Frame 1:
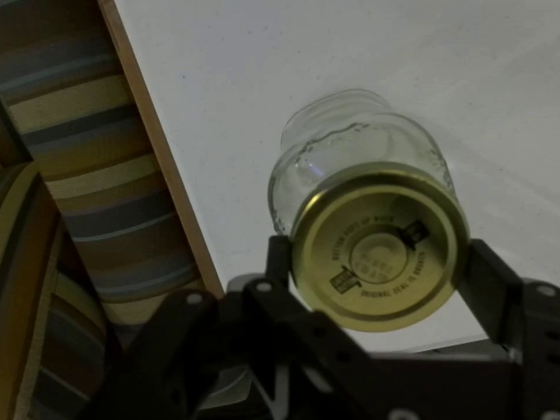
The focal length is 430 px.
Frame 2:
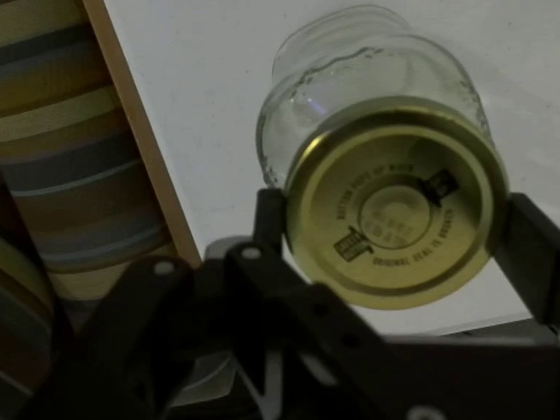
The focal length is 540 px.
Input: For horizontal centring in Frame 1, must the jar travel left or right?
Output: left
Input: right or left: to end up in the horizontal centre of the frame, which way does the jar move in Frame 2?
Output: left
